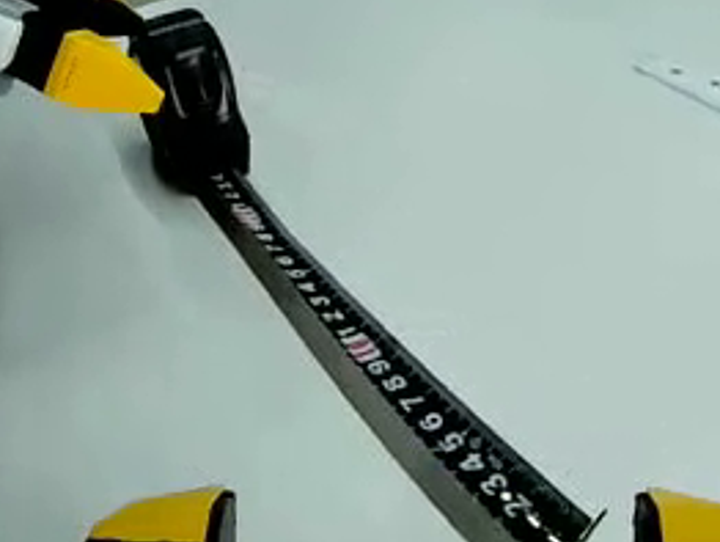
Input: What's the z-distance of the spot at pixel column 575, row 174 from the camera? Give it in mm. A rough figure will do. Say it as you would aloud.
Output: Two hundred ninety-five millimetres
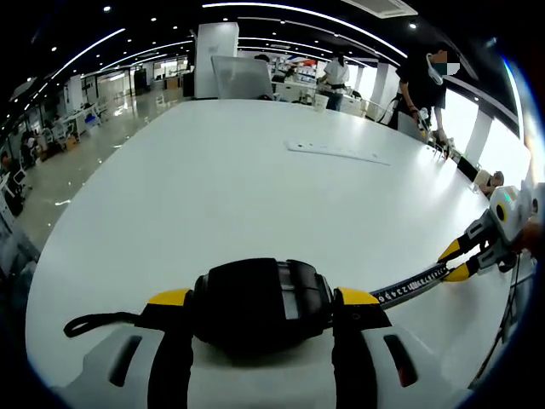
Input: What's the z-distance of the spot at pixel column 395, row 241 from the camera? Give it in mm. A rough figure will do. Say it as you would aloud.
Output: Two hundred twenty millimetres
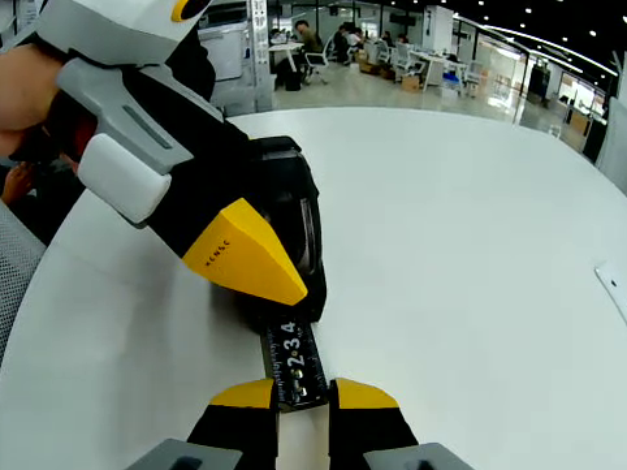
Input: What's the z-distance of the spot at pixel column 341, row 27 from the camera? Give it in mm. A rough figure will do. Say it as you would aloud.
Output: Four thousand five hundred five millimetres
